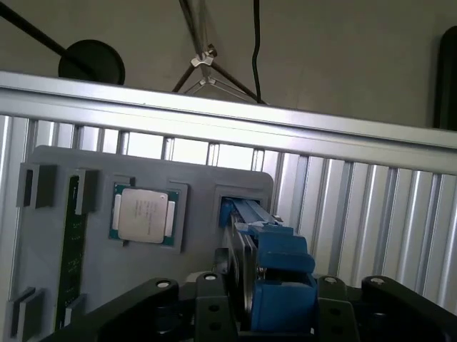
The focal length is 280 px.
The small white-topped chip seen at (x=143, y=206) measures 38 mm across.
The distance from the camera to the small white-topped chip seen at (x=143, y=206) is 228 mm.
